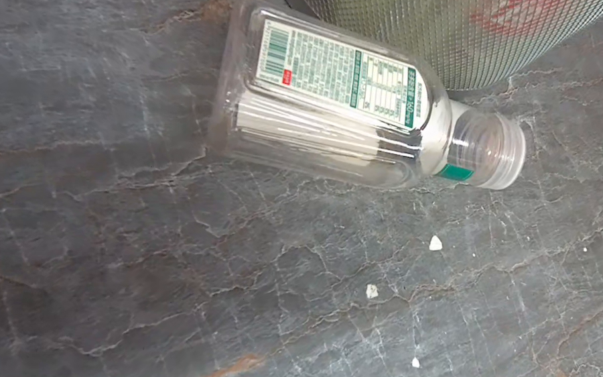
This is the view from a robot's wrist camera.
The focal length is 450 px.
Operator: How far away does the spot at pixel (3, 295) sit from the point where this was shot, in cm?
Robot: 20.9
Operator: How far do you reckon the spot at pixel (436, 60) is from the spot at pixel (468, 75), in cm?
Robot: 2.4
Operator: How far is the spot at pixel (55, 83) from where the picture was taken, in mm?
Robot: 233
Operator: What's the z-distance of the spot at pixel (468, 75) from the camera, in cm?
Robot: 23.9
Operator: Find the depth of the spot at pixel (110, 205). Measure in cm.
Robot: 22.5
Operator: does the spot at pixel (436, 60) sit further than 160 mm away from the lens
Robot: yes
